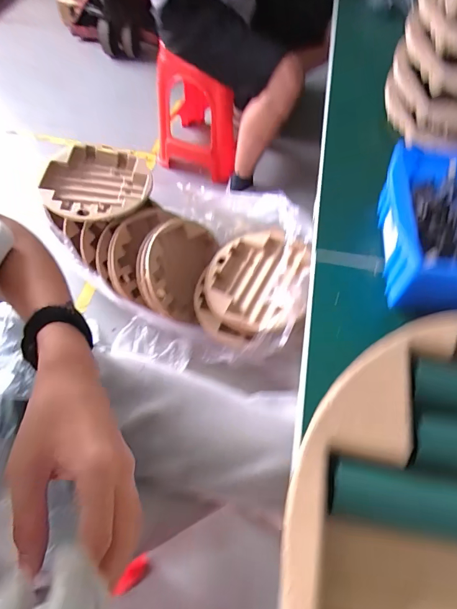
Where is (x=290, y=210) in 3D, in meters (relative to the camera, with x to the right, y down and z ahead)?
(0.184, -0.281, 1.074)

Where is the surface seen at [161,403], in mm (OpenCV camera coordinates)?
(-79, 116, 421)

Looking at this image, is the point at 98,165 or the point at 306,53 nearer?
the point at 98,165

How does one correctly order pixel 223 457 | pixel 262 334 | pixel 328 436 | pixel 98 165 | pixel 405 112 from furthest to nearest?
pixel 98 165 → pixel 262 334 → pixel 405 112 → pixel 223 457 → pixel 328 436

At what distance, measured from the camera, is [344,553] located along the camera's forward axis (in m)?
0.20

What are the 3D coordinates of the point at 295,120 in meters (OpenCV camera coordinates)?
(0.266, -0.737, 1.435)

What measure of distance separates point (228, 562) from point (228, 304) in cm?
62.1

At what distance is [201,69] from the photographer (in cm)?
109.9

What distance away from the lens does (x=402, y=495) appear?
0.20 meters

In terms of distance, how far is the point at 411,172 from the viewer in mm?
406

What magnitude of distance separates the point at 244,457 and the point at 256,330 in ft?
1.83

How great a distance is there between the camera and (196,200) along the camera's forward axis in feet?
3.95

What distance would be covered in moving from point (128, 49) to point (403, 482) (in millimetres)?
2300

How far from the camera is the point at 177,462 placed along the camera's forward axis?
0.39m

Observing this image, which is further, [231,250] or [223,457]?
[231,250]

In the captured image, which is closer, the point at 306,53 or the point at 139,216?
the point at 139,216

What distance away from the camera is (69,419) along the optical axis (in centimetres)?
24.5

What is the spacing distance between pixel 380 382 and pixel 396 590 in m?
0.11

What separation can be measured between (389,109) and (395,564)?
1.830 ft

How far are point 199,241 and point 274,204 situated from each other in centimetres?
26.2

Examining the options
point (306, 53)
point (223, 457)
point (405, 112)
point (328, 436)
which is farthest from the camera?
point (306, 53)

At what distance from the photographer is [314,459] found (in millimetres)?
211

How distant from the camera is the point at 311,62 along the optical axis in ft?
4.12
